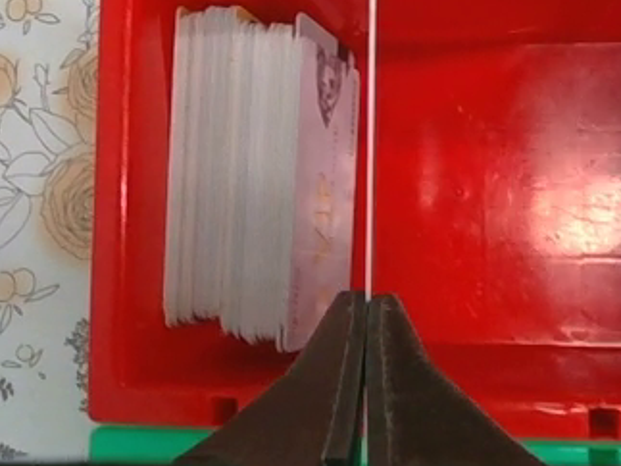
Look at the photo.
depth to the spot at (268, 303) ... 22.6cm
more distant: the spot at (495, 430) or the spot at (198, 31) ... The spot at (198, 31)
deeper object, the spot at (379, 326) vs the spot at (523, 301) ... The spot at (523, 301)
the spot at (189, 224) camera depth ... 22.8cm
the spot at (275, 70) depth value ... 22.6cm
